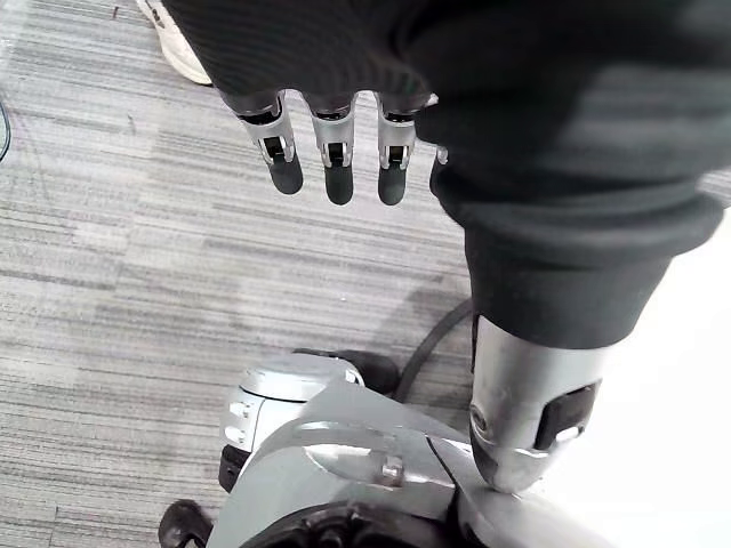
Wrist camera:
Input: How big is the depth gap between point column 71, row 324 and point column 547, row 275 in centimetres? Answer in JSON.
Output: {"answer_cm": 49.0}
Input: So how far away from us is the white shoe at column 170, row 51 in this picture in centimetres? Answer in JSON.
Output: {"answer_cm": 61.3}
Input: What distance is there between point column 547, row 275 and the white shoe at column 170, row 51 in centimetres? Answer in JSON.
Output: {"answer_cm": 79.4}
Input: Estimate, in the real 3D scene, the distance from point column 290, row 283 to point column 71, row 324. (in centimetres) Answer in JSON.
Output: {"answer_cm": 34.8}
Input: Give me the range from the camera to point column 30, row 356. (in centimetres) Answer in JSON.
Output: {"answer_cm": 53.6}
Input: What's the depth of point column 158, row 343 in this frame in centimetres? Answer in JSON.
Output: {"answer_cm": 56.4}
